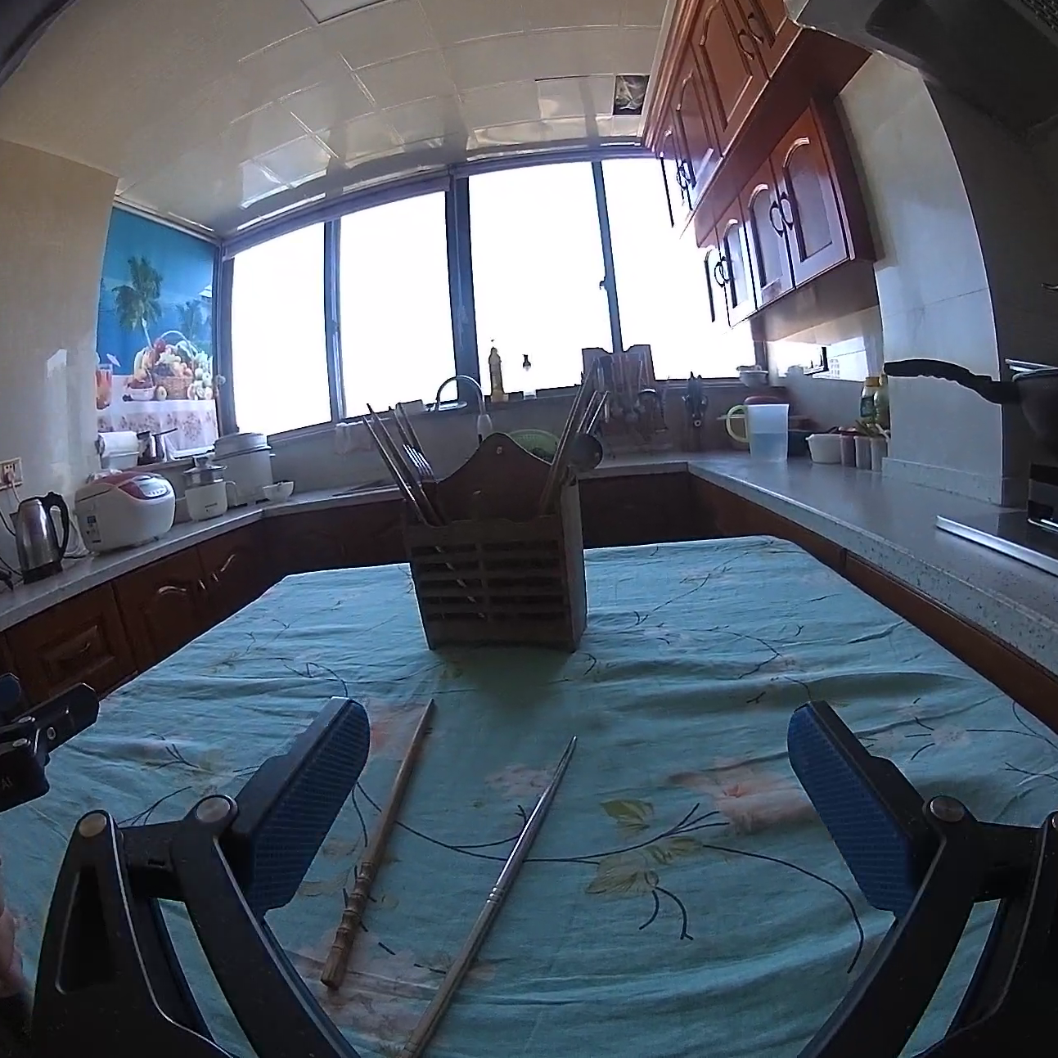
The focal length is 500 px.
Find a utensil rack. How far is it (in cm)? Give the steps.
Pixel: (498, 575)
Edges: (485, 440), (500, 644)
Apparent size = sqrt((500 - 485)^2 + (644 - 440)^2) = 205 px
Physical size ≈ 18.1 cm
Distance = focal length * physical size / apparent size = 500 * 18.1 / 205 = 44.1 cm
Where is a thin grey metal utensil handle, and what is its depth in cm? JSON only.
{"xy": [484, 919], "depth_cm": 15.9}
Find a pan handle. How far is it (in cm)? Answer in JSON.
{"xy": [934, 369], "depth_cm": 48.5}
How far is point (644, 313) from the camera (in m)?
2.152
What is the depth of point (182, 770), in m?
0.253
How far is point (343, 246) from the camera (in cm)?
193.0
